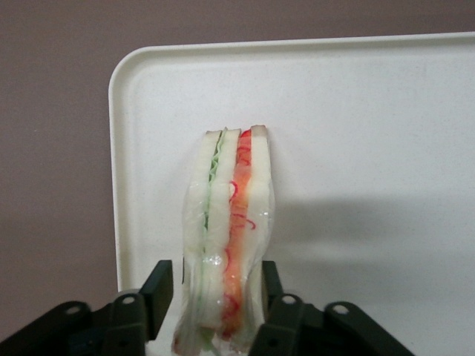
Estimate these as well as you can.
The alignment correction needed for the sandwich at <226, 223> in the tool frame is 0.005 m right and 0.031 m up.
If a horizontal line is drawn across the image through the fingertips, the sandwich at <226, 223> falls above it.
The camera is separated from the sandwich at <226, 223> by 0.153 m.
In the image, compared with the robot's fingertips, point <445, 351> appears lower.
